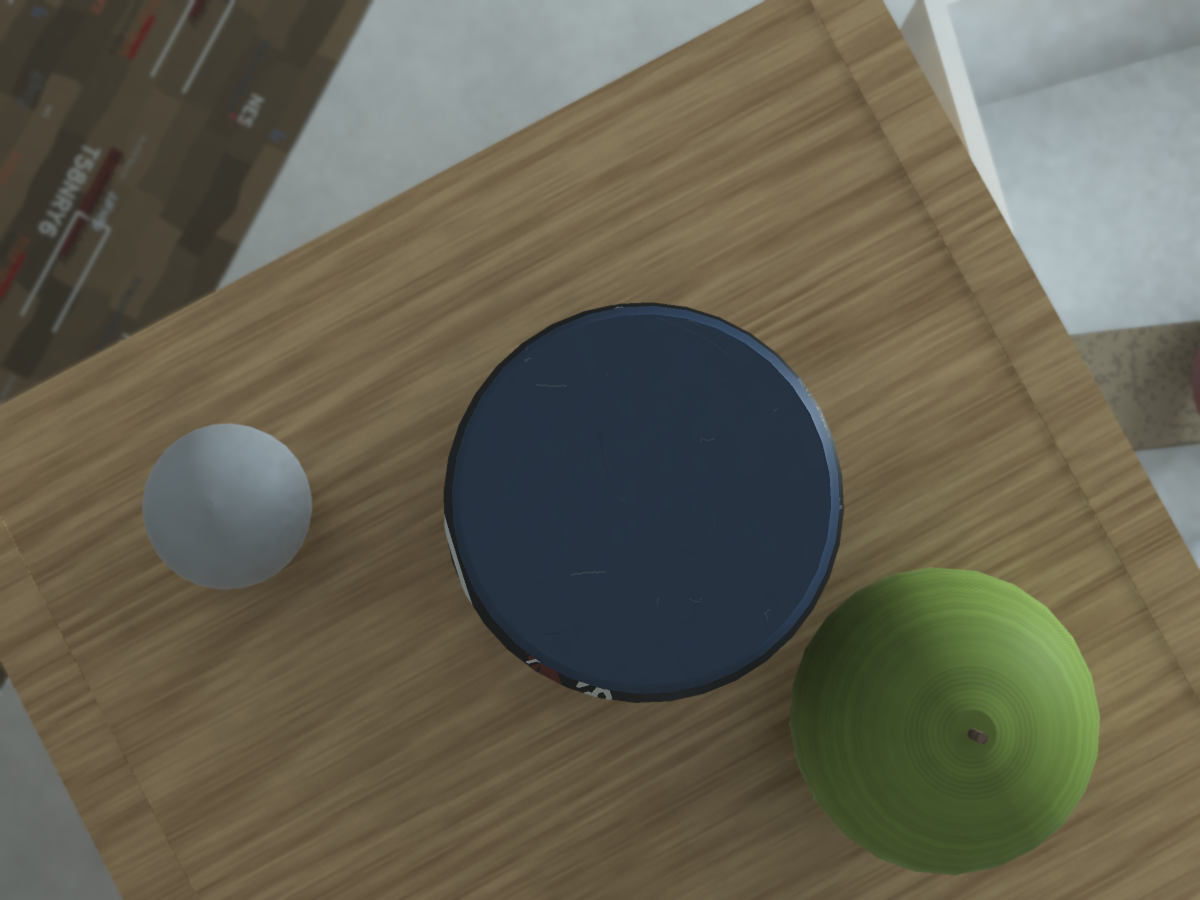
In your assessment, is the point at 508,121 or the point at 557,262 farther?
the point at 508,121

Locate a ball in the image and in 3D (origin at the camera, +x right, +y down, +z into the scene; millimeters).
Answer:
(227,506), at (-92, 14, 418)

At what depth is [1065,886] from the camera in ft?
1.490

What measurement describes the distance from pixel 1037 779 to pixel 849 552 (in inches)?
3.55

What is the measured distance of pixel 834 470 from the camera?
1.137 feet

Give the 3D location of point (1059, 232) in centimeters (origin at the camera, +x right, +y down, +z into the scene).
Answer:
(23.6, -11.2, 87.4)

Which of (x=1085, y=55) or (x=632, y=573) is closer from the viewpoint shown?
(x=632, y=573)

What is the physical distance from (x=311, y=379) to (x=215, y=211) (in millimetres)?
1272

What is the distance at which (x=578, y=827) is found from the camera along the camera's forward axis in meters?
0.455

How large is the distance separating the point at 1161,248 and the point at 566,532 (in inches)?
24.30

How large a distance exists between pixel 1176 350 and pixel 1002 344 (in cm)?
39.5

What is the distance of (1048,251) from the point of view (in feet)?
2.864

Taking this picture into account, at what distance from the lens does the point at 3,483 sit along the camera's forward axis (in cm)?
46.1

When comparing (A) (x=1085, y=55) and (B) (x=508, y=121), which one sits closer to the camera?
(A) (x=1085, y=55)

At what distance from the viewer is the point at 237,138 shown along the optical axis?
1684 mm

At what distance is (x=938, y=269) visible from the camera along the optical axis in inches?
18.28

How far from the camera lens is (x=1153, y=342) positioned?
2.688 ft

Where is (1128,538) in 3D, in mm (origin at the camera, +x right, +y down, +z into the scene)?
(143, 24, 459)
